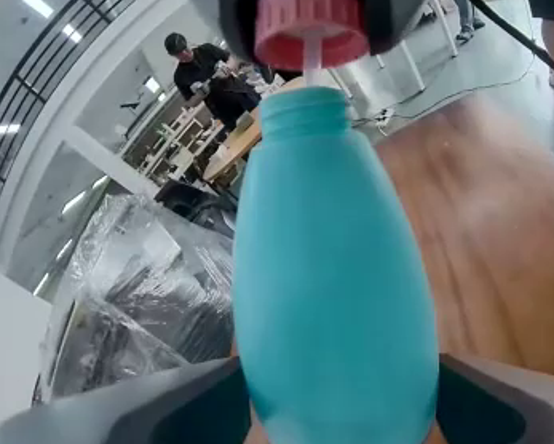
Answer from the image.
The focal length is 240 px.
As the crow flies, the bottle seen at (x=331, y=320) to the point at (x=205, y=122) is 4042 mm.
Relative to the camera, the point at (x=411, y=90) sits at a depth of 1878 mm.
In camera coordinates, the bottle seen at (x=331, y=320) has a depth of 54 mm.
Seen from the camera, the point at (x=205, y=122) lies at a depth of 3627 mm.
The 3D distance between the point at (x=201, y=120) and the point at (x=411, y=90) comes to 2916 mm.
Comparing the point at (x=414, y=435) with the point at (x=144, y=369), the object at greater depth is the point at (x=144, y=369).
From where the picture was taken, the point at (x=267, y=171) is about 67 mm away.
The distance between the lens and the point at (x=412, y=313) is 54 mm.
